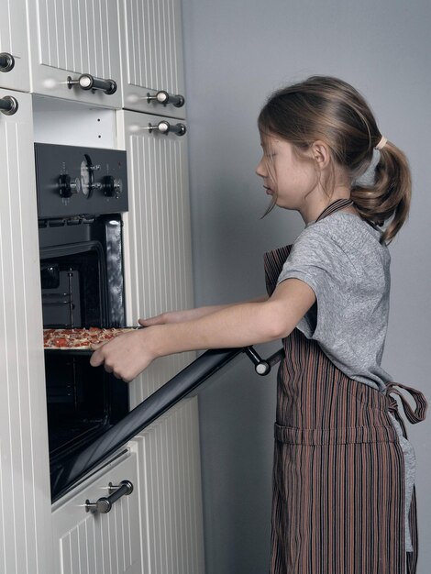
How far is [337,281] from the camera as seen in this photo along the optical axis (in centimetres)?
143

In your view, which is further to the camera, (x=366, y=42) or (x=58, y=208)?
(x=366, y=42)

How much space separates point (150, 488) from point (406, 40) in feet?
4.36

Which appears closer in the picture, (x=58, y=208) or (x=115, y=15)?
(x=58, y=208)

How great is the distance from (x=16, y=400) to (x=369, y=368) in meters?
0.64

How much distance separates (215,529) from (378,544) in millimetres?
1013

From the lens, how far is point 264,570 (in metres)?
2.46

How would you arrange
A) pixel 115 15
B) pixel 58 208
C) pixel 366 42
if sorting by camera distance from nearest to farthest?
pixel 58 208, pixel 115 15, pixel 366 42

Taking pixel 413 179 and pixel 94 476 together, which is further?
pixel 413 179

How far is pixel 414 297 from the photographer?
2281mm

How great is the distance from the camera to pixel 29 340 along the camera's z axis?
136cm

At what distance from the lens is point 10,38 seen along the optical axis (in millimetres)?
1315

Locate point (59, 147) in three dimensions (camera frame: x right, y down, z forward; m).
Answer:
(-0.28, -0.25, 1.46)

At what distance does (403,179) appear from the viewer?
1619mm

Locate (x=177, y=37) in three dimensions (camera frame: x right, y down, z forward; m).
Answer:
(-0.10, -0.65, 2.17)

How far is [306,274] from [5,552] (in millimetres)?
651

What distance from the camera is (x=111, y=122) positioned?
176cm

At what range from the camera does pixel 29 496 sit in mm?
1368

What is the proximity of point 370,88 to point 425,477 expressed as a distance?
1.08 m

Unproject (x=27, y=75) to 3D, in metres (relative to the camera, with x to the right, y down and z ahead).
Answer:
(-0.31, -0.35, 1.37)

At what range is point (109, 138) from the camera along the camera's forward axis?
5.80 ft

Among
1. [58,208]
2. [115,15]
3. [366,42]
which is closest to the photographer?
[58,208]

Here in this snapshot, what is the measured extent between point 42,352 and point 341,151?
646 mm
